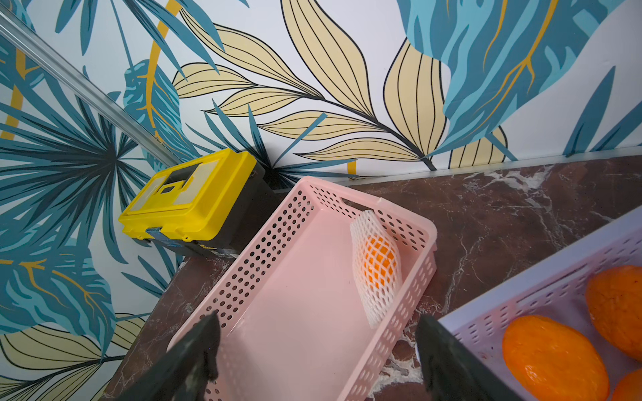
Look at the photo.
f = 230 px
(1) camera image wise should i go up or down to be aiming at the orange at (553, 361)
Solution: down
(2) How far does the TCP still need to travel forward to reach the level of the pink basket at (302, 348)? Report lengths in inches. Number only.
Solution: 5.4
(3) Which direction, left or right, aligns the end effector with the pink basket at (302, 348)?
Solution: left
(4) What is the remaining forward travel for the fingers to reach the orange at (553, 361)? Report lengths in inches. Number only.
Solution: 1.7
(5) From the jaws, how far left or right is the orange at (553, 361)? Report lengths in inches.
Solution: 7.3 to the right
